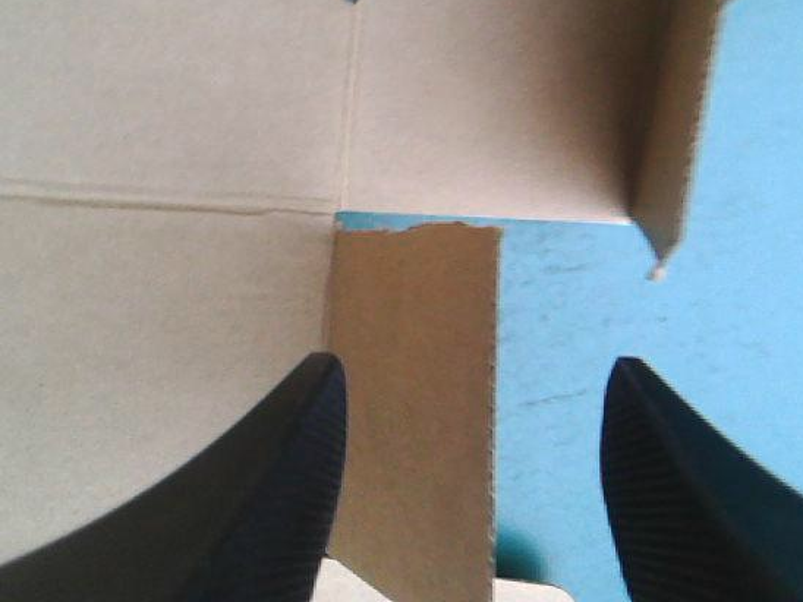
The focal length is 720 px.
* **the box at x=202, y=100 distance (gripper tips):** 126 millimeters
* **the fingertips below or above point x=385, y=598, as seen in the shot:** above
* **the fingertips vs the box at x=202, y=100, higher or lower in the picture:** lower
